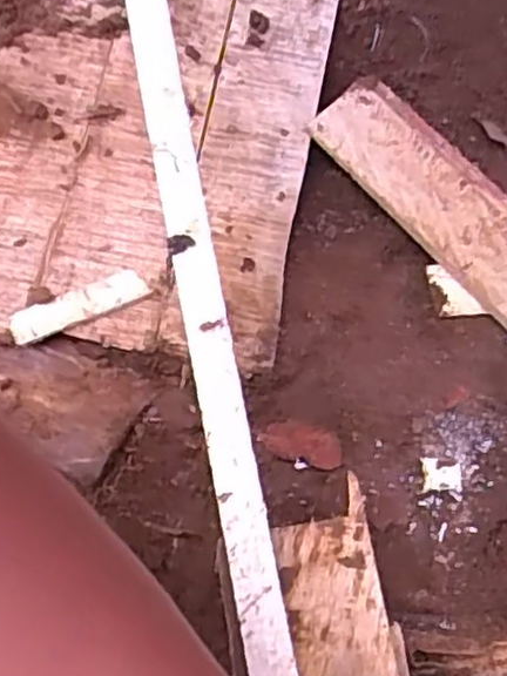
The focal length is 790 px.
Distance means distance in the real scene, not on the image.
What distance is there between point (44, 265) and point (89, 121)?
13.6cm

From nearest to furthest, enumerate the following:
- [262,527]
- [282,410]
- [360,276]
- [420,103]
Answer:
[262,527]
[282,410]
[360,276]
[420,103]

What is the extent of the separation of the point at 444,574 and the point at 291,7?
1.647ft

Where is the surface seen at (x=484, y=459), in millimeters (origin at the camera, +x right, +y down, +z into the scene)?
(162, 85, 541)

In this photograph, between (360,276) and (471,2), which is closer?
(360,276)

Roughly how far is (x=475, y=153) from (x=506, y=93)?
0.060 meters

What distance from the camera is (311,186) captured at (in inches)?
26.27

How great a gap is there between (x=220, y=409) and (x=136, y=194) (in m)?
0.260

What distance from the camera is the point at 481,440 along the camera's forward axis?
21.63 inches

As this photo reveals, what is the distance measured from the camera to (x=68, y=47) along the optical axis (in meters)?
0.699

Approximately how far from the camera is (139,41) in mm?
507

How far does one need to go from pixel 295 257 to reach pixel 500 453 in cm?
22.4

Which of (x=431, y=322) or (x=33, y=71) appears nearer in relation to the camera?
(x=431, y=322)

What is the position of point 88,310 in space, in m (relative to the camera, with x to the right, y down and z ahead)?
(-0.119, -0.019, 0.596)

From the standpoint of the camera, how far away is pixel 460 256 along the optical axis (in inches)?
24.05

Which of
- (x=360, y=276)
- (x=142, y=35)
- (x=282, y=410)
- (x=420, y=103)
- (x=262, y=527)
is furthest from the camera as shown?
(x=420, y=103)

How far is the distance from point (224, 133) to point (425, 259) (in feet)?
0.641

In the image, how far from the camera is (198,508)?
52.6 centimetres

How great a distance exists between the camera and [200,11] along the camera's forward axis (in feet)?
2.359

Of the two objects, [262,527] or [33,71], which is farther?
[33,71]

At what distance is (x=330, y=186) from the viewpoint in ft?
2.197

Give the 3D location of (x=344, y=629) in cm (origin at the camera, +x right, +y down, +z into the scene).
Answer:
(4.8, 15.4, 40.6)

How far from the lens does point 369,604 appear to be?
413 mm
